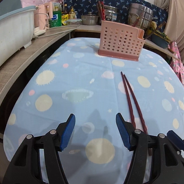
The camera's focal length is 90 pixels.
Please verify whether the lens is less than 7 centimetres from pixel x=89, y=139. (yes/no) No.
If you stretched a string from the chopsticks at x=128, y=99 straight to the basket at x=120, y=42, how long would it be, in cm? It's about 22.1 centimetres.
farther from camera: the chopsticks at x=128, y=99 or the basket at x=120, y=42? The more distant is the basket.
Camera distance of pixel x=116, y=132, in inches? I'd say 6.1 inches.
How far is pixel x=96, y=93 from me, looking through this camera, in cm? About 21.3 centimetres from the camera.
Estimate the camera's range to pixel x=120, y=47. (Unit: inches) 11.7 inches.
